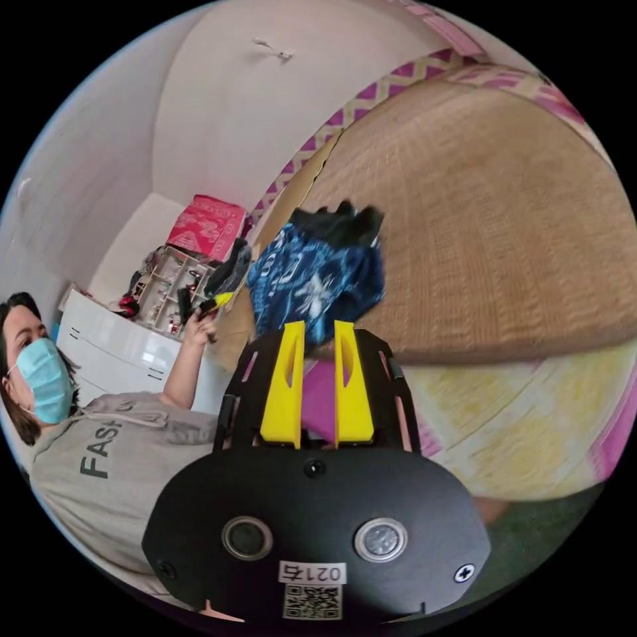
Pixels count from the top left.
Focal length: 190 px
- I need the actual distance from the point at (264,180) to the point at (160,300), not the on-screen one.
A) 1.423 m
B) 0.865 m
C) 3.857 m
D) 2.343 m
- D)
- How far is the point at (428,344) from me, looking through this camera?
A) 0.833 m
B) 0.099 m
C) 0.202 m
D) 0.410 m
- C)
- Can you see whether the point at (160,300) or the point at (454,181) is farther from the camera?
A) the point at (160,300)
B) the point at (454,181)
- A)
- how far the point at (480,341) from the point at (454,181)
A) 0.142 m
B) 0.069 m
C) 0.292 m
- C)
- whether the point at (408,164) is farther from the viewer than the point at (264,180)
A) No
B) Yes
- A)
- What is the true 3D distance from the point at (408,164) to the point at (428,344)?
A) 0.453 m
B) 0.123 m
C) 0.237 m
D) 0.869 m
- A)
